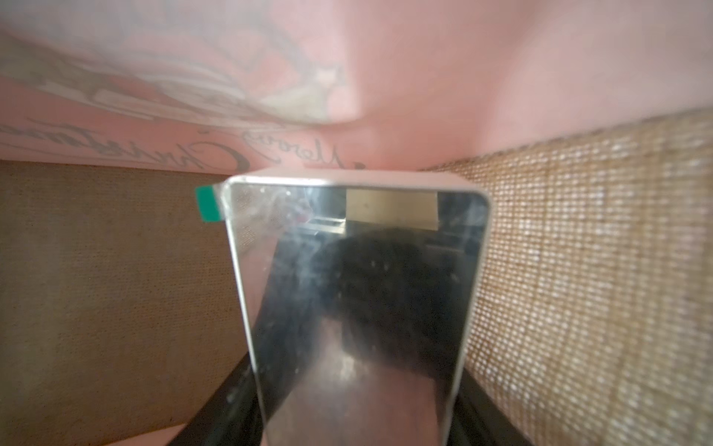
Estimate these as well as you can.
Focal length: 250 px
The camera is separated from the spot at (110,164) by 5.8 inches.
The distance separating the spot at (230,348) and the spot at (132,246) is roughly 3.6 inches.
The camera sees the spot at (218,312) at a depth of 7.1 inches.
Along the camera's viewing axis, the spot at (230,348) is 7.1 inches out.
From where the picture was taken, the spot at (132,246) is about 6.3 inches away.
